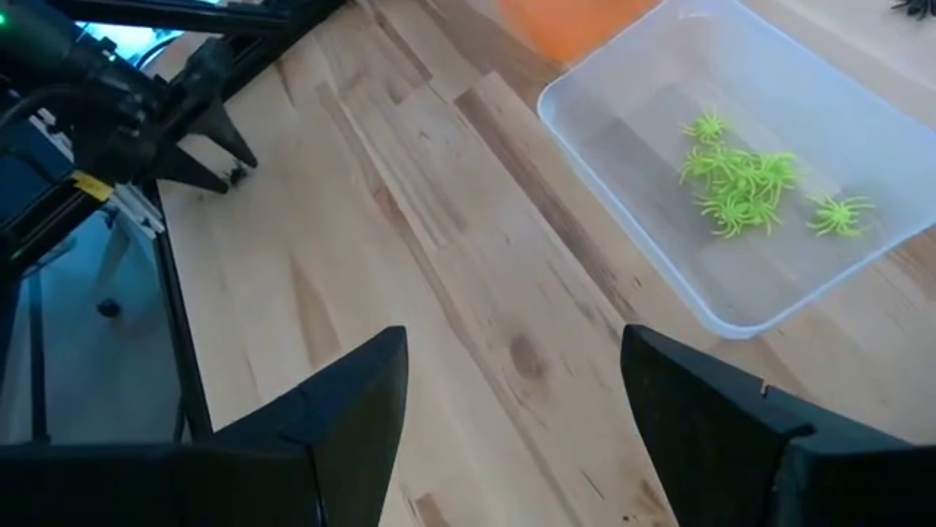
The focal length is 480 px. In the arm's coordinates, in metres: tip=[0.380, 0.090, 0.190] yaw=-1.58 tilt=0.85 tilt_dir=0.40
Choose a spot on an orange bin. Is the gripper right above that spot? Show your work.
Orange bin: pixel (566, 27)
Going straight down, the gripper lands at: (633, 416)
Gap right in the picture ≈ -0.013 m
Gap up in the picture ≈ 0.288 m
Picture right, in the arm's axes = (cos(yaw), sin(yaw)) = (cos(-1.58), sin(-1.58)) = (-0.009, -1.000)
Picture up, in the arm's axes = (-sin(yaw), cos(yaw)) = (1.000, -0.009)
Move = gap right × picture right + gap up × picture up = -0.013 × (-0.009, -1.000) + 0.288 × (1.000, -0.009) = (0.288, 0.010) m
Goal = tip + move = (0.380, 0.090) + (0.288, 0.010) = (0.668, 0.100) m
Length of the move = √(0.288² + 0.010²) = 0.288 m
Lined up (within 0.02 m)? 0.288 ≥ 0.02, so no
